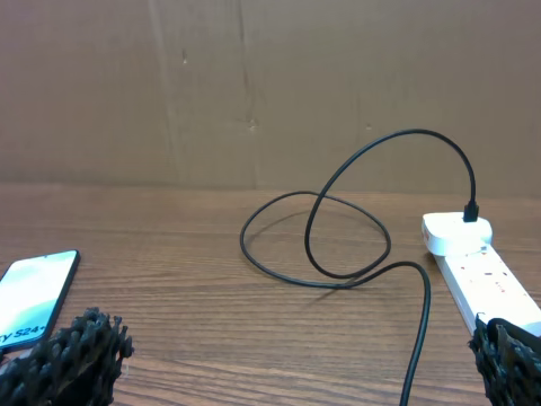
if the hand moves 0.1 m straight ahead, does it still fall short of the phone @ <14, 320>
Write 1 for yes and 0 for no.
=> 1
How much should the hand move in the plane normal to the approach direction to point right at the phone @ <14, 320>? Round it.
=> 29 cm to the left; 18 cm down
